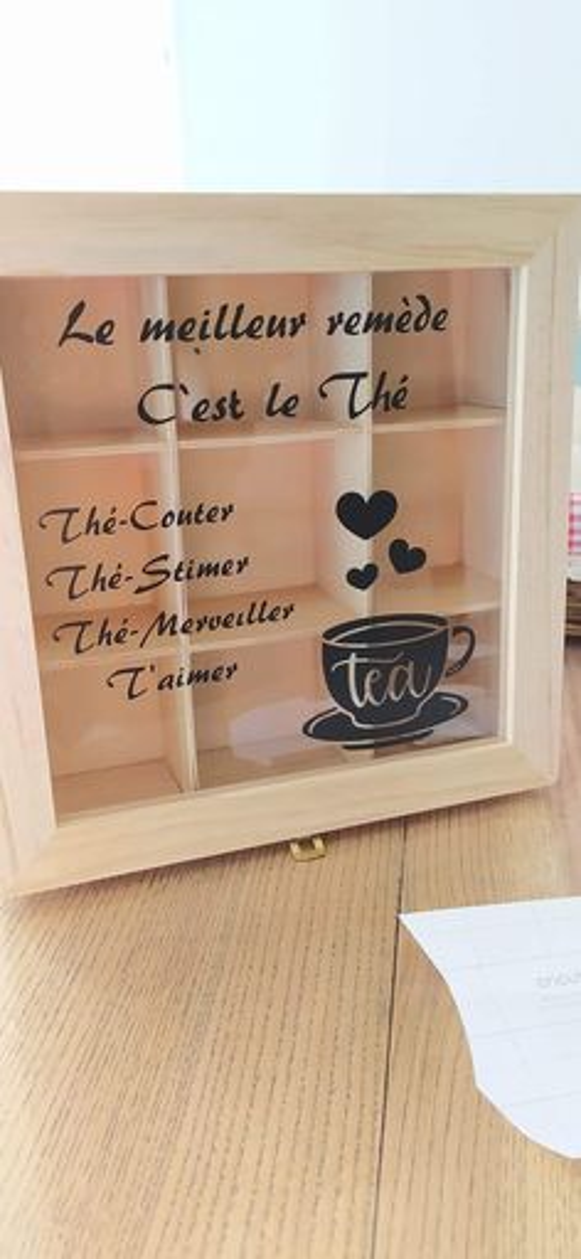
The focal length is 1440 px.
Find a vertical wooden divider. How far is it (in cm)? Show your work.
Location: (173, 543)
Endpoints: (158, 277), (188, 789)
Size in pixels = sqrt((188 - 158)**2 + (789 - 277)**2) = 513 px
Real size ~ 19.5 cm
Distance = focal length * real size / size in pixels = 1440 * 19.5 / 513 = 54.7 cm
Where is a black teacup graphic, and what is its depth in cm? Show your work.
Location: (390, 663)
Endpoints: (328, 686), (473, 636)
Size in pixels = sqrt((473 - 328)**2 + (686 - 636)**2) = 153 px
Real size ~ 6.0 cm
Distance = focal length * real size / size in pixels = 1440 * 6.0 / 153 = 56.5 cm
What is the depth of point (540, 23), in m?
0.74
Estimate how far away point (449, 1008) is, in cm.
46.0
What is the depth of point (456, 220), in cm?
51.1
